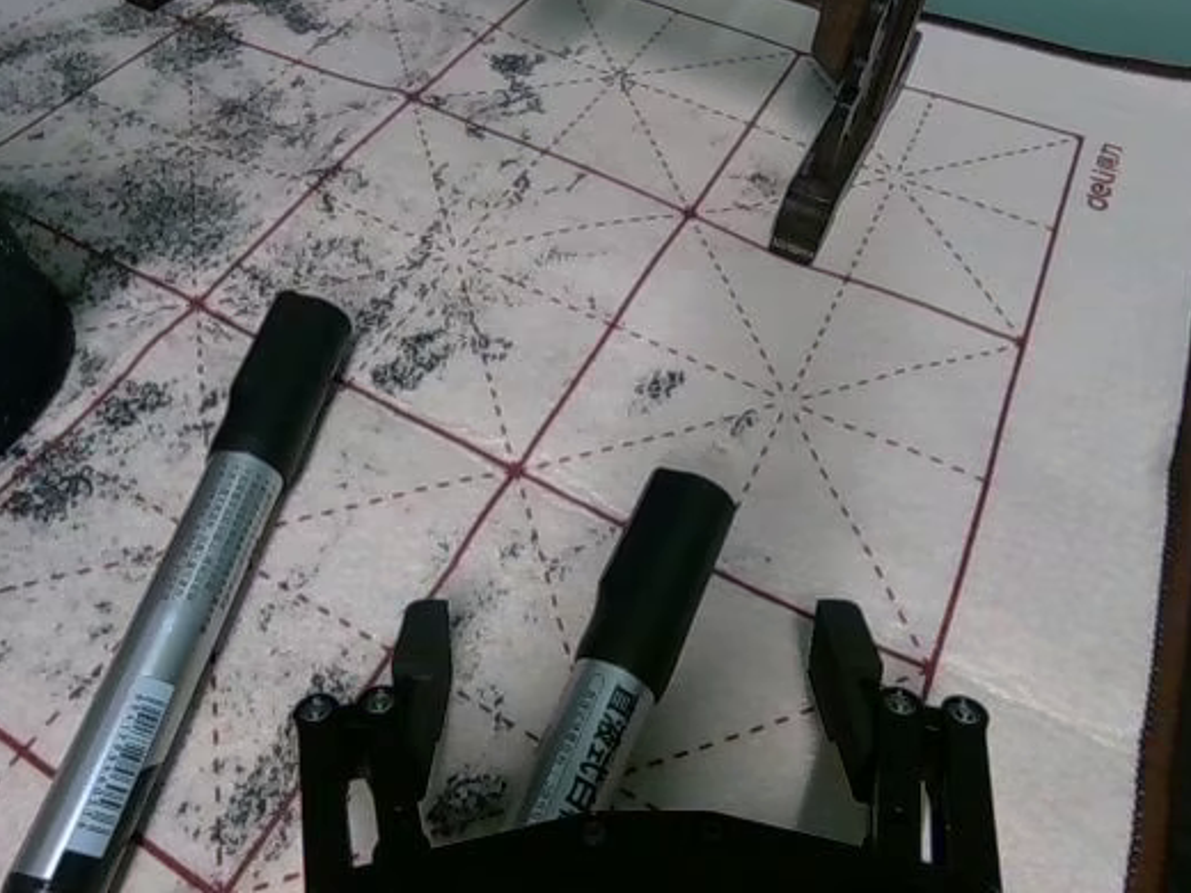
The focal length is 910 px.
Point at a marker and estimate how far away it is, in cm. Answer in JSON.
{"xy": [74, 848], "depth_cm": 14.7}
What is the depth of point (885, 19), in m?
0.225
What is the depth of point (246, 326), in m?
0.232
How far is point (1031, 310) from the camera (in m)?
0.243
